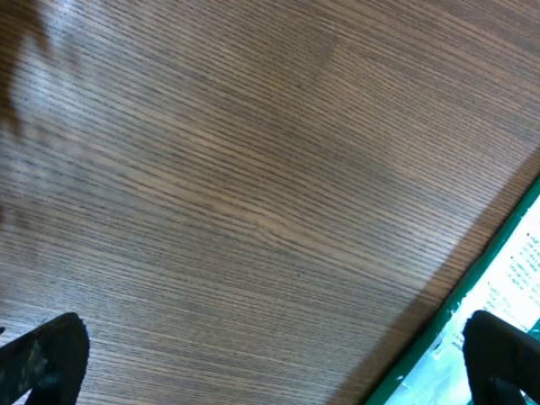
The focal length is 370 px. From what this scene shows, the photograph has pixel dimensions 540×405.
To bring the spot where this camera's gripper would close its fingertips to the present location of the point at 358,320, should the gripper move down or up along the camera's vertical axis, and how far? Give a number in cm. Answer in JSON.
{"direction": "down", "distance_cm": 2.8}

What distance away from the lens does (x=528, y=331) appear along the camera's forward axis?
0.20m

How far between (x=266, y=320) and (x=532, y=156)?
169 millimetres

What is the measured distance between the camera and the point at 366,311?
19.1 cm

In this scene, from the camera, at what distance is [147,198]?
0.16 metres

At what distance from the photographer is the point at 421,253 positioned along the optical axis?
192mm

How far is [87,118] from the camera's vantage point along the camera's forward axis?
15.6 centimetres

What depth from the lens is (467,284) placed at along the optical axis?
0.647 ft

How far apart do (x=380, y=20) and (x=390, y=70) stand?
23 millimetres

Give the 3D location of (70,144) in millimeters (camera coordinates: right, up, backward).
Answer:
(-85, 25, -156)

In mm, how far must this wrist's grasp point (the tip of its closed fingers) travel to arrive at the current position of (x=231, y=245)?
82

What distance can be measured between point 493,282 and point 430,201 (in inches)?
2.49

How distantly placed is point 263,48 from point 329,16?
1.35 inches

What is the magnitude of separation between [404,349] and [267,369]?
77 mm

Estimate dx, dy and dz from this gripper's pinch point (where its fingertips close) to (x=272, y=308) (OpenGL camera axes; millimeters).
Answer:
(0, -19, -87)

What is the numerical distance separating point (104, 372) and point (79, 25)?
0.15 m

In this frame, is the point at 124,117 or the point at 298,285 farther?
the point at 298,285

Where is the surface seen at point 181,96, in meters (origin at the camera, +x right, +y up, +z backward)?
(-0.039, 0.047, -0.161)

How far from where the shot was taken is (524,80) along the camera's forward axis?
18.8cm

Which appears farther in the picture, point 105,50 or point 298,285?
point 298,285

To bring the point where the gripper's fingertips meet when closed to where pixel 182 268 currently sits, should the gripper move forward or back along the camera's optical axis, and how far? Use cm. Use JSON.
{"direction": "forward", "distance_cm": 7.6}

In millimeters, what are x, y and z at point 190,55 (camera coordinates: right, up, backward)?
(-34, 64, -159)

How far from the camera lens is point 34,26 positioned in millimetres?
147

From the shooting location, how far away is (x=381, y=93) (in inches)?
6.91

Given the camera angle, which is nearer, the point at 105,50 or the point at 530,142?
the point at 105,50
